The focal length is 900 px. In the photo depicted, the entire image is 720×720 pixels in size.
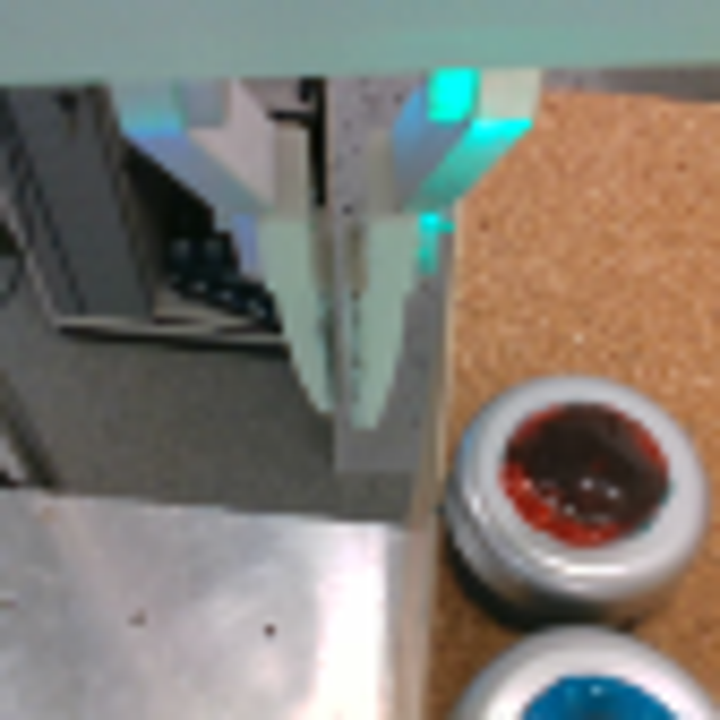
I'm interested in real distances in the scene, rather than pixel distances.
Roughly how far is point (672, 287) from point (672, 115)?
0.096 metres

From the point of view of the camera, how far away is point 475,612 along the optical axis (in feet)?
0.831

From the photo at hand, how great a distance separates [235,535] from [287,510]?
3.372 feet

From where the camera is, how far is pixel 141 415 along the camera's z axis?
6.175 feet

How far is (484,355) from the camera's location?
1.011 ft

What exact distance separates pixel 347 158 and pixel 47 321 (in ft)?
3.597

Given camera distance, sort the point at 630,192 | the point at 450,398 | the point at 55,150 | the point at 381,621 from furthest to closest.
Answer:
the point at 55,150 → the point at 381,621 → the point at 630,192 → the point at 450,398

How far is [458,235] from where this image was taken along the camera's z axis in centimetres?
34.2

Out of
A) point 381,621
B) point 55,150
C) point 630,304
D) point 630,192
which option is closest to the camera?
point 630,304

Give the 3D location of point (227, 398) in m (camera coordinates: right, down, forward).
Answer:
(-0.300, 0.079, 1.913)

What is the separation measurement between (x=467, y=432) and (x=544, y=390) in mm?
25

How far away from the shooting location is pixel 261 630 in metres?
0.698

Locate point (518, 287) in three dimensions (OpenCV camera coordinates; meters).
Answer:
(0.054, -0.027, 0.326)

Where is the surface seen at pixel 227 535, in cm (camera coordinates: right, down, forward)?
(-11.7, 14.4, 74.4)

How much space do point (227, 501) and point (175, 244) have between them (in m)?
0.574

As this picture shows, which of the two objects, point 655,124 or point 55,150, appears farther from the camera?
point 55,150

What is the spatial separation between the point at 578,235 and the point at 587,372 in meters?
0.064

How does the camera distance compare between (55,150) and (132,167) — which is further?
(132,167)

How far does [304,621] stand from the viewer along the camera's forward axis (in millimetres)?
702

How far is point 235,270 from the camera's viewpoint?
1940 mm

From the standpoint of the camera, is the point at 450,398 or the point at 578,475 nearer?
the point at 578,475

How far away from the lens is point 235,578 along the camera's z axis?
0.722 m

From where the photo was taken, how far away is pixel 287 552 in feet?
2.413
